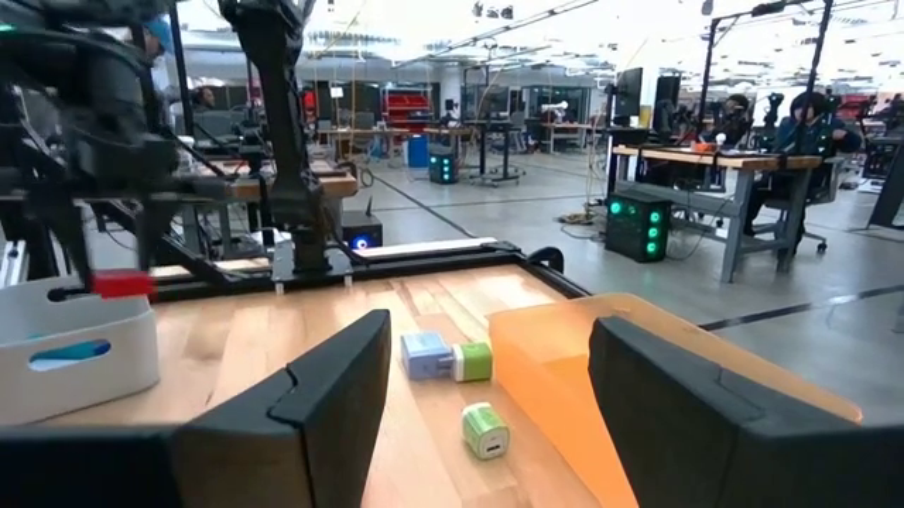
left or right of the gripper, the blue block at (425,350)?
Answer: left
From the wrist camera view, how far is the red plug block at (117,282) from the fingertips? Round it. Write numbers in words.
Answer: forty centimetres
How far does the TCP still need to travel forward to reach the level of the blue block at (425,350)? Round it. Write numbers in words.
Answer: thirty-two centimetres
